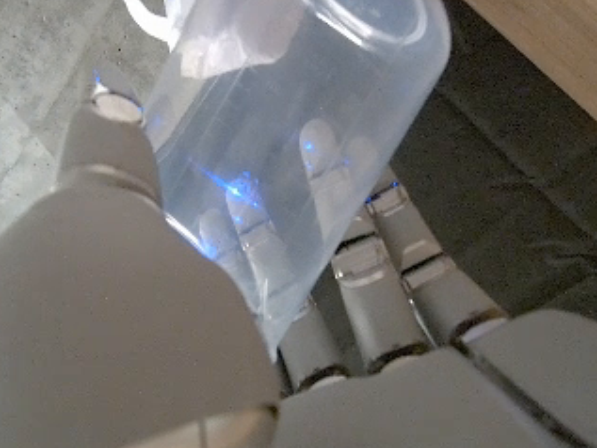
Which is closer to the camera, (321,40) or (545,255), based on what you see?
(321,40)

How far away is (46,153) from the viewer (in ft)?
3.239

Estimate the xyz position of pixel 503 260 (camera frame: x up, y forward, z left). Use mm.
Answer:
(-42, 506, -234)

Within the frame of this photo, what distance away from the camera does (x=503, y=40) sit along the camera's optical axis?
0.589 m

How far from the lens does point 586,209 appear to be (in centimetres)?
47.7

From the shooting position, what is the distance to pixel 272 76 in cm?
11.1

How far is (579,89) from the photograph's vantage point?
18.88 inches

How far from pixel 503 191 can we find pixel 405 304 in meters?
0.474

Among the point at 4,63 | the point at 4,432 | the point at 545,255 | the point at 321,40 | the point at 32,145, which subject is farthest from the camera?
the point at 32,145

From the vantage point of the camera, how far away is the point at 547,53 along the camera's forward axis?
496 millimetres

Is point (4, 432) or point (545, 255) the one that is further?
point (545, 255)

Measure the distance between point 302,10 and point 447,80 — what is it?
1.855ft

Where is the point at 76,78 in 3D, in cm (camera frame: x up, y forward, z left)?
(28.6, 91.1, 48.4)

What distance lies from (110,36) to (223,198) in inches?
36.60

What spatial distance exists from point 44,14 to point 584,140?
899mm

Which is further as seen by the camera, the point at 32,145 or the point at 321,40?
the point at 32,145

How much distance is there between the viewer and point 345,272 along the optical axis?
0.394 feet

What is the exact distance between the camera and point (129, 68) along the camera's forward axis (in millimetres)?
950

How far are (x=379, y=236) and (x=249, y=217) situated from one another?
0.038 m

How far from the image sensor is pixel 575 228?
47.7cm

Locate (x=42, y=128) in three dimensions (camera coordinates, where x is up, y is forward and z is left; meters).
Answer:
(0.197, 0.945, 0.590)

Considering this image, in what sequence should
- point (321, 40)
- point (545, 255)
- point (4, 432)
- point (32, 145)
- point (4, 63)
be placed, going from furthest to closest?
point (32, 145)
point (4, 63)
point (545, 255)
point (321, 40)
point (4, 432)
